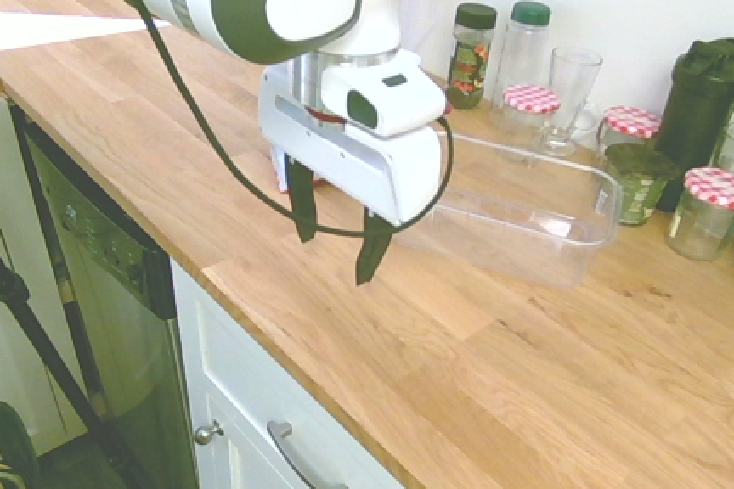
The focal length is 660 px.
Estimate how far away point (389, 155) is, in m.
0.50
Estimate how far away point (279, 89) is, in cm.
58.0
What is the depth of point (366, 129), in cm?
50.3
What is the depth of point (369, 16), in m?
0.47
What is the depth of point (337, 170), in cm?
56.5
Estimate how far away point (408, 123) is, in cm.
48.6
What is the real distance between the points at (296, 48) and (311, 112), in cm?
12.0
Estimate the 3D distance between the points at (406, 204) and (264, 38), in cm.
16.9
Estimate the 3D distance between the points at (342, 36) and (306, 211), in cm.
23.2
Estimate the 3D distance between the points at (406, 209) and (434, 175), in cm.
3.5
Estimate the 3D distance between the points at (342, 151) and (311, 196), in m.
0.10
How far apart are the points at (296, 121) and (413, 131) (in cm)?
12.8
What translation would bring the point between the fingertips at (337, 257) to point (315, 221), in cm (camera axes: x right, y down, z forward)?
-2.3, -3.6, 1.3
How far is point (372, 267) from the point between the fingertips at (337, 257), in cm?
5.3
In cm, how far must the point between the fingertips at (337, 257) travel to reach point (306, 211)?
5.4
